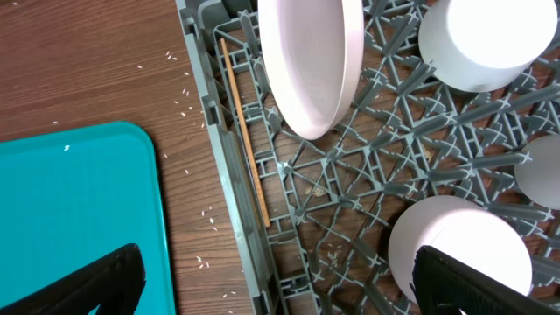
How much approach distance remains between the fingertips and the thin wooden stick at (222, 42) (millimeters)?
315

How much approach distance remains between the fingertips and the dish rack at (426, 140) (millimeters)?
239

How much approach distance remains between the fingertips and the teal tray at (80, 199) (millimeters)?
242

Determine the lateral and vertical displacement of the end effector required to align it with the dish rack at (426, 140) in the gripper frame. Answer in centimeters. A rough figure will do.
17 right, then 5 down

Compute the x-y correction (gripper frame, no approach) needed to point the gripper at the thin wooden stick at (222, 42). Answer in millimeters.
72 left, then 54 up

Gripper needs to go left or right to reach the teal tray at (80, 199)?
left

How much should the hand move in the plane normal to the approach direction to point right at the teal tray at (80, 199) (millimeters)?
262 left, then 136 down

